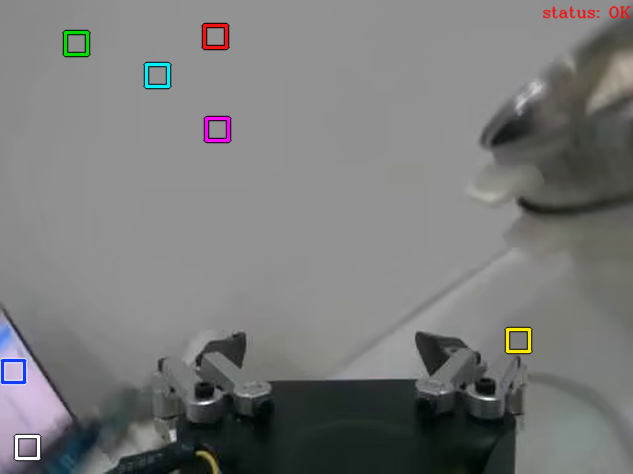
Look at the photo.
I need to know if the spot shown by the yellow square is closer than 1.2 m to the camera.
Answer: yep
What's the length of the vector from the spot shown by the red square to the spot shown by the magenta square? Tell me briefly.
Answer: Around 0.140 m, point to point.
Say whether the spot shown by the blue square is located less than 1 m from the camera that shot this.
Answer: yep
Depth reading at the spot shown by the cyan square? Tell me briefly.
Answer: 0.675 m, roughly.
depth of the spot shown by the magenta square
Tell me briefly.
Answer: The camera is 0.690 m from the spot shown by the magenta square.
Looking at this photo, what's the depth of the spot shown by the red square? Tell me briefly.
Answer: It's roughly 0.657 m from the lens.
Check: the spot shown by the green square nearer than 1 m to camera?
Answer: yep
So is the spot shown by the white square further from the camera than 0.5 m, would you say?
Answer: yep
